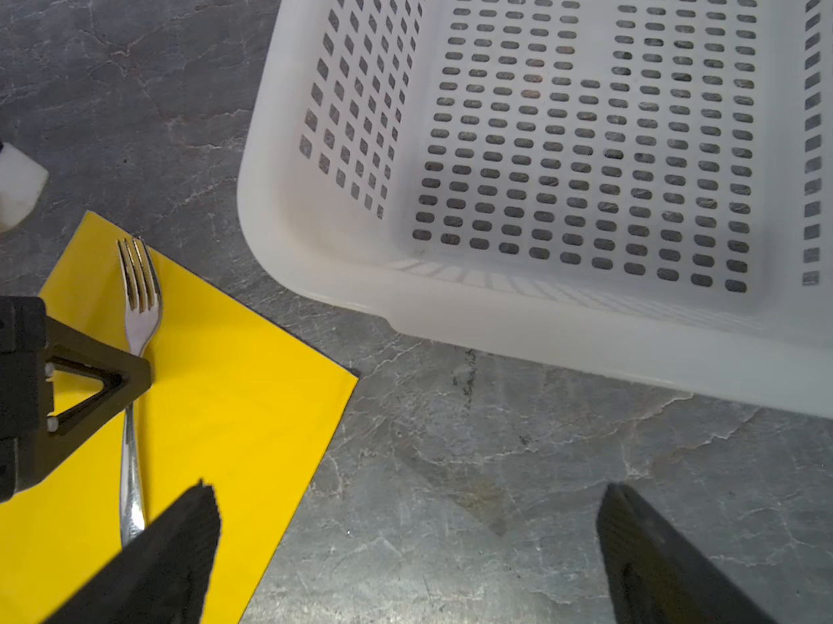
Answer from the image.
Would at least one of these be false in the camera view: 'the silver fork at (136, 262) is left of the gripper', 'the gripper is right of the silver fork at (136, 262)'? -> no
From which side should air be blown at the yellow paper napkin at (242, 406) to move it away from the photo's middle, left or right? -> right
